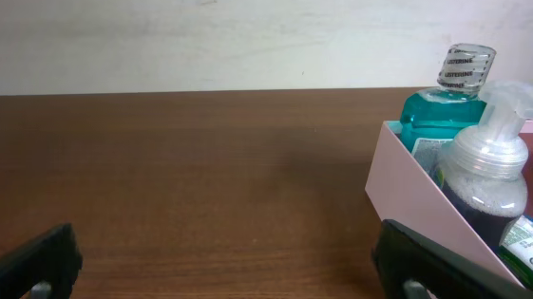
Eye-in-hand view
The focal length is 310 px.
1. How far would the fingers have to move in a straight line to touch the blue bottle at pixel (445,107)?
About 26.1 cm
